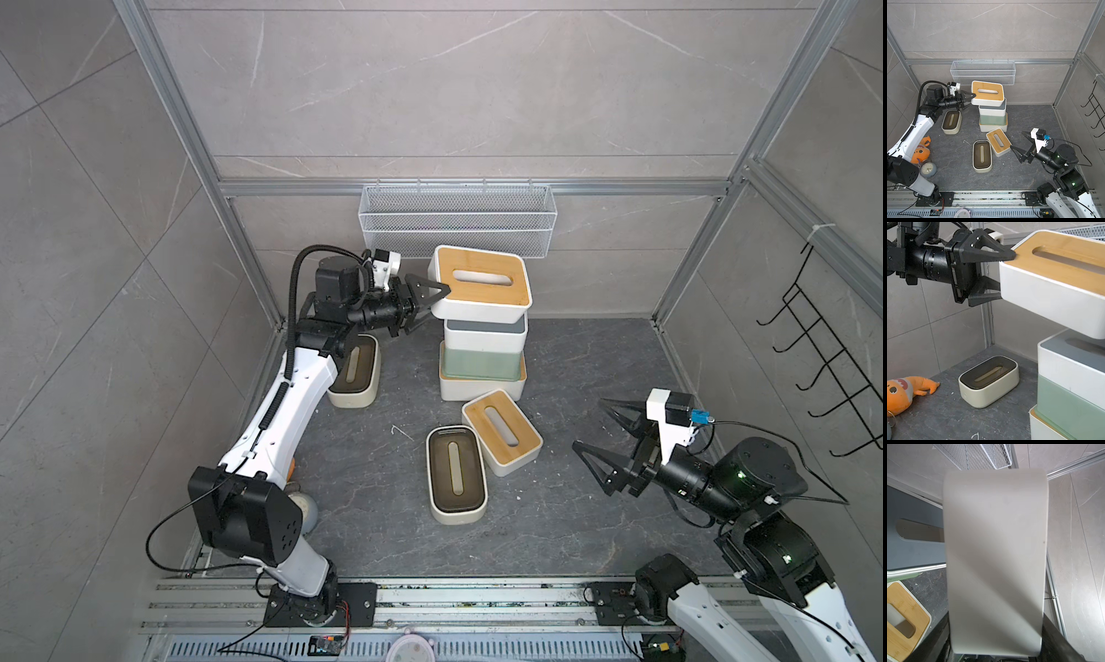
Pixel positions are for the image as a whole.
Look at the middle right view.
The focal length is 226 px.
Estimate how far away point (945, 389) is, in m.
0.797
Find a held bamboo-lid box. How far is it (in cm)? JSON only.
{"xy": [1065, 300], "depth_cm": 28.6}
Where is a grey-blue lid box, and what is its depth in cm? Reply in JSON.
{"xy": [1099, 373], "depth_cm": 34.0}
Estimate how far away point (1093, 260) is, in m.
0.303
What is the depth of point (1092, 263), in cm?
30.4
